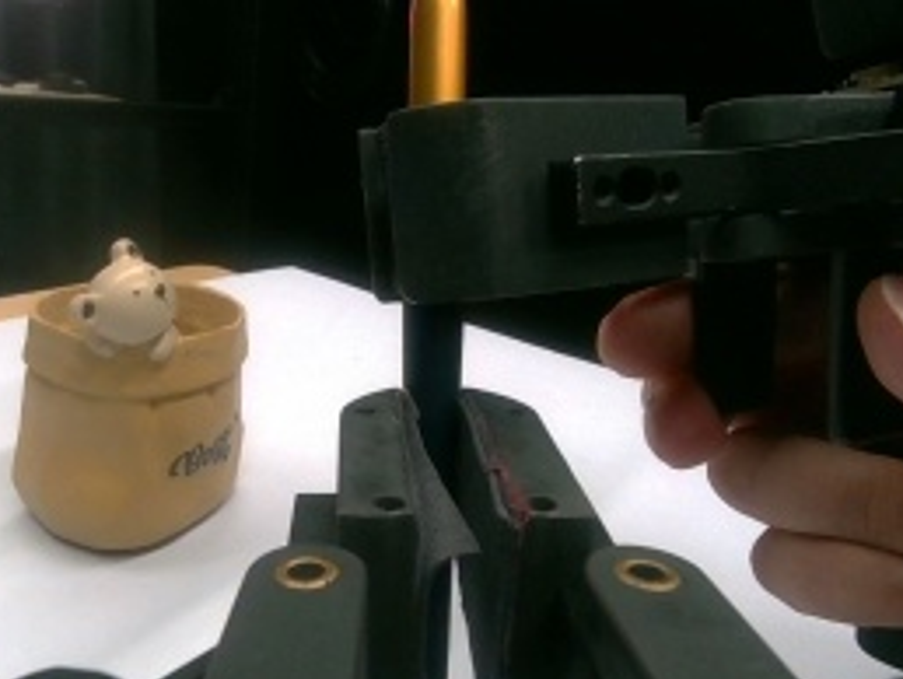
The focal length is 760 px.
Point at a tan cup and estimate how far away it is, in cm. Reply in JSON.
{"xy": [131, 425], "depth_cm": 24.8}
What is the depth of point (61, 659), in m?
0.223
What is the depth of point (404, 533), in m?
0.078
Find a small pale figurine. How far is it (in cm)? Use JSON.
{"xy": [127, 306], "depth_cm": 22.5}
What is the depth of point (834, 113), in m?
0.113
